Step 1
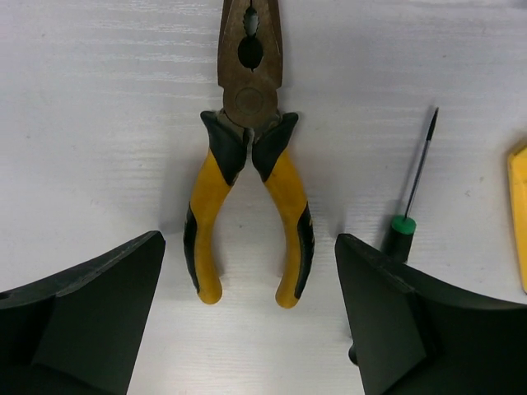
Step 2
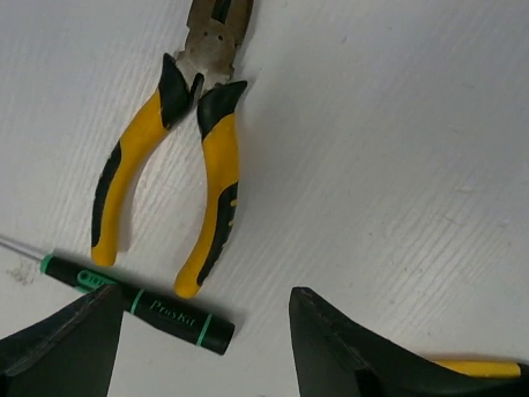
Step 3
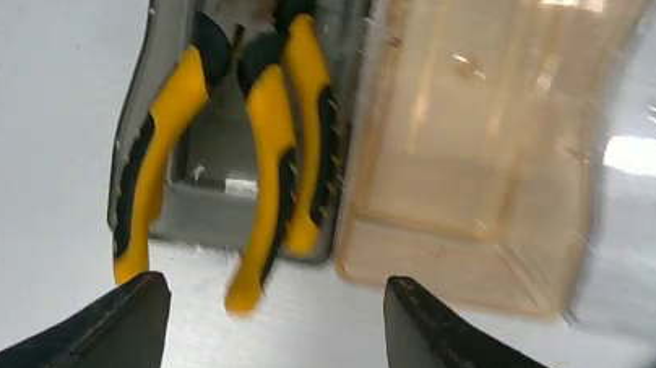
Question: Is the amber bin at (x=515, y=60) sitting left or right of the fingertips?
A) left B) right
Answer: B

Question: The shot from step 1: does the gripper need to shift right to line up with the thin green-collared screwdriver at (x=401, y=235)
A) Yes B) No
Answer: A

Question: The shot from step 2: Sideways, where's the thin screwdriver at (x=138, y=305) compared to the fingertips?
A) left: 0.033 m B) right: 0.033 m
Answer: A

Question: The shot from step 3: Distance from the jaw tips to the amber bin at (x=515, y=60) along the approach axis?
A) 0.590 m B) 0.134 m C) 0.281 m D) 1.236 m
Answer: B

